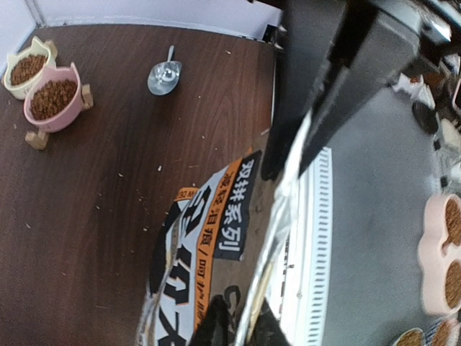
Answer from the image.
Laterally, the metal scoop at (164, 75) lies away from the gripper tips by 13.8 centimetres left.
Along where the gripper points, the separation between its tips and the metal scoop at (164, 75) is 38.2 centimetres.
